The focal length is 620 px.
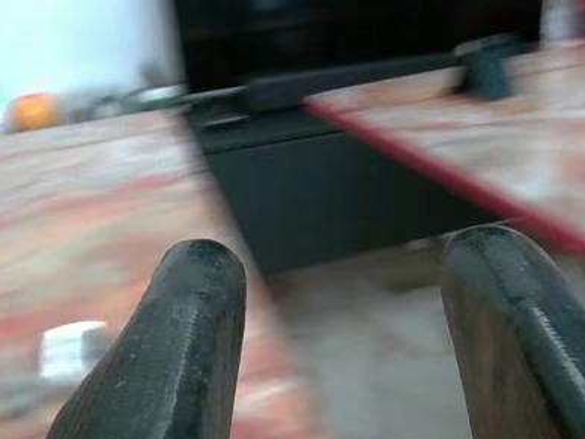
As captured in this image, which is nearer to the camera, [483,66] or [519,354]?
[519,354]

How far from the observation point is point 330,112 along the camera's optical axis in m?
0.900

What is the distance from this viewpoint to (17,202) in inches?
25.86

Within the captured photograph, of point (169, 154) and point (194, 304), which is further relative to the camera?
point (169, 154)

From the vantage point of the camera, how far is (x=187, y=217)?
562 mm

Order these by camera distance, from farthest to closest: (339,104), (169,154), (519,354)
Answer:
(339,104)
(169,154)
(519,354)

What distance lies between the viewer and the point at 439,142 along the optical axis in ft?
2.243

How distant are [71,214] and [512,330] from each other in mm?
581

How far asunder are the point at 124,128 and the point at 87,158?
13.1 cm

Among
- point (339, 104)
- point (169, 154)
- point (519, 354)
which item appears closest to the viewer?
point (519, 354)

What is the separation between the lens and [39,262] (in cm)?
50.5

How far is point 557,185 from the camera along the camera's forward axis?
0.529 metres

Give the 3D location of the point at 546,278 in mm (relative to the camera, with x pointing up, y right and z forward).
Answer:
(-8, 35, 82)

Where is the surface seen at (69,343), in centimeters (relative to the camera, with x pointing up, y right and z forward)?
(-7.2, -12.8, 35.0)

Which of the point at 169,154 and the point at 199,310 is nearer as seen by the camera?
the point at 199,310

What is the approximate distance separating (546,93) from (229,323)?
84.8cm

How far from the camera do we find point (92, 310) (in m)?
0.421

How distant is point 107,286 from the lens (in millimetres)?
453

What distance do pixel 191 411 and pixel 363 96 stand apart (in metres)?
0.898

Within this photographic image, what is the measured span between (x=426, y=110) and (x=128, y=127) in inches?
17.13

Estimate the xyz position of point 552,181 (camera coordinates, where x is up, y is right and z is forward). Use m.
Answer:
(0.034, 0.232, 0.537)

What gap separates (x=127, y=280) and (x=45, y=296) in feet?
0.193

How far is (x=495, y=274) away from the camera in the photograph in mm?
87
